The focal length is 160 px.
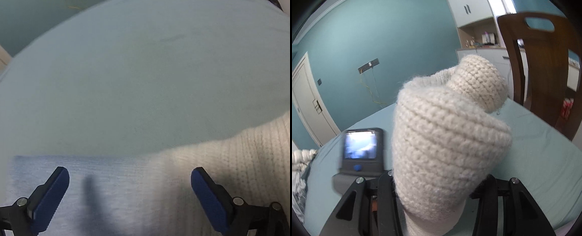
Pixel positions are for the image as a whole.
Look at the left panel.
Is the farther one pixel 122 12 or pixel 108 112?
pixel 122 12

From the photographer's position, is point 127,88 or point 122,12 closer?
point 127,88

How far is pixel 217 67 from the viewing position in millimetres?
192

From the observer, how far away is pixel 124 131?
0.591ft

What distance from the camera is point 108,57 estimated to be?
9.75 inches

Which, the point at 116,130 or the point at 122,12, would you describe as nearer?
the point at 116,130

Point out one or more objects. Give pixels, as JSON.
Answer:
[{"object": "pale blue folded cloth", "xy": [77, 201]}]

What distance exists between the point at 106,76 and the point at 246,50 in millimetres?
234

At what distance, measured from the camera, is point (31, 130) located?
21.2 centimetres

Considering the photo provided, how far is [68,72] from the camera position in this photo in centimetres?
25.7

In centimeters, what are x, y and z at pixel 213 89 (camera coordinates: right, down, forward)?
(8.7, -3.6, 17.9)

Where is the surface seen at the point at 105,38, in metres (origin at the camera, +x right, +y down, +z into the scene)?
(-0.079, -0.168, 0.287)

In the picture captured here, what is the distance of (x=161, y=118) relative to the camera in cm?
17.8

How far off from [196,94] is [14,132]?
0.326 meters

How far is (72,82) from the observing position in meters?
0.238

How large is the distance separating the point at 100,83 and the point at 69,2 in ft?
5.080

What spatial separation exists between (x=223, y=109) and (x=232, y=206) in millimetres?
122

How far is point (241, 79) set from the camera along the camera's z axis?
0.177 meters
